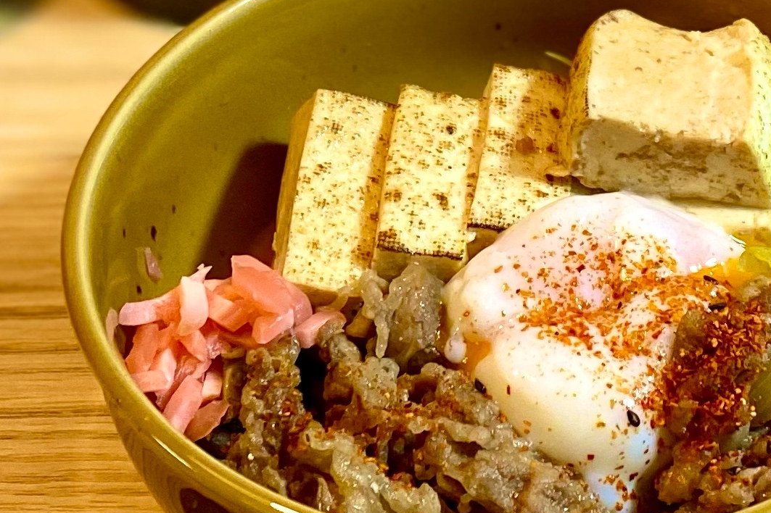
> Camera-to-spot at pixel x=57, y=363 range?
39.9 cm
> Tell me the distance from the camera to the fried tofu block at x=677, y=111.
38.1 cm
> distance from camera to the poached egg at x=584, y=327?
36.5 cm
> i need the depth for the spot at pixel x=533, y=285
37.3 cm
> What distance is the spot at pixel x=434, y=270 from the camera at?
38.3 cm
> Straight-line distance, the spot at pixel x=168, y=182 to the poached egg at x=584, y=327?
8.4 cm
